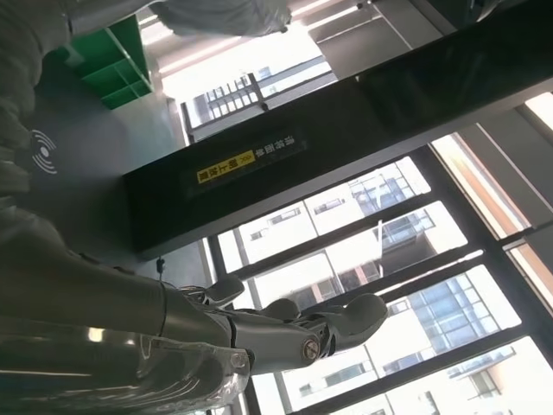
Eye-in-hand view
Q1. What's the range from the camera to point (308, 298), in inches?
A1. Roughly 118.1 inches.

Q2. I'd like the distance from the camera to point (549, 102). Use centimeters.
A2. Roughly 183.6 centimeters.

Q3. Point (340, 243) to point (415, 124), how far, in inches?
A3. Roughly 102.4 inches.

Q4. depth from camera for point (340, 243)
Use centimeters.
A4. Roughly 308.8 centimeters.

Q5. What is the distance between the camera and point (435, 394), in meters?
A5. Roughly 2.367 meters.

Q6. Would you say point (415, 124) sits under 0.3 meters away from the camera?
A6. No.

